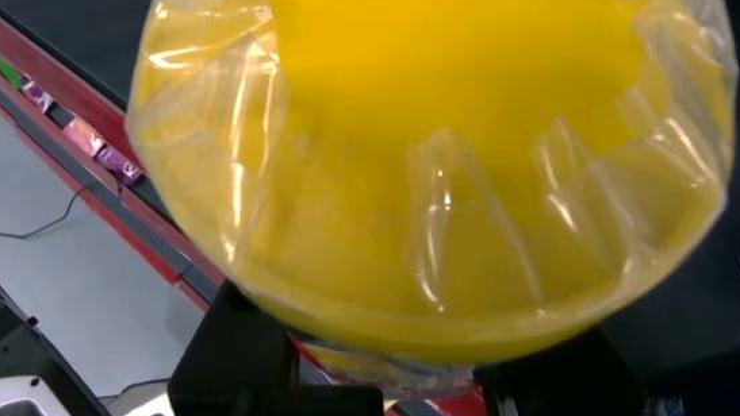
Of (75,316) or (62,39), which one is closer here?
(62,39)

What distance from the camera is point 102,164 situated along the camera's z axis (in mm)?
825

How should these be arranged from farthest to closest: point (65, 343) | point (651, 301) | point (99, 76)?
point (65, 343) > point (99, 76) > point (651, 301)

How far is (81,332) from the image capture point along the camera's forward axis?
115.8 centimetres

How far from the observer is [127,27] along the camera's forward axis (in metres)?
0.407

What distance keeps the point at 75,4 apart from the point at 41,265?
1.117 meters

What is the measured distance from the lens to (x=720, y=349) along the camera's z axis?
0.263 meters

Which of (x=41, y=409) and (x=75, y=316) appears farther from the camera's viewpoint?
(x=75, y=316)

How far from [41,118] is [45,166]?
57.6 centimetres

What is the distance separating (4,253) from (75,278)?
0.265 m

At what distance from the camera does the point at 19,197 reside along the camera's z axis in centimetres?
131.8

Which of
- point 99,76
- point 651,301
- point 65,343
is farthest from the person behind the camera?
point 65,343

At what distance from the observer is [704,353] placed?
0.261 m

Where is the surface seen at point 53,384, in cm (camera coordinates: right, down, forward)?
(-29.8, 16.6, 40.6)

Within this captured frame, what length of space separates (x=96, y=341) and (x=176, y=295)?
23.6 centimetres

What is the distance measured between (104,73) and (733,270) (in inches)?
19.30

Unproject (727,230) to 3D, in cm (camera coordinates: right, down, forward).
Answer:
(23.3, 1.4, 30.5)

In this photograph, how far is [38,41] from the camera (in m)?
0.399

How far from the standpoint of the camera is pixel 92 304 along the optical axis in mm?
1188

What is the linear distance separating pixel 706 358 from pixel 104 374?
1261 mm

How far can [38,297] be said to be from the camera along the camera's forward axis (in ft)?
3.951

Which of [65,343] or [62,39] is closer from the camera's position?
[62,39]

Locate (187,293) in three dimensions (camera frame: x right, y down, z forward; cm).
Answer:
(-48.1, 22.6, 115.1)
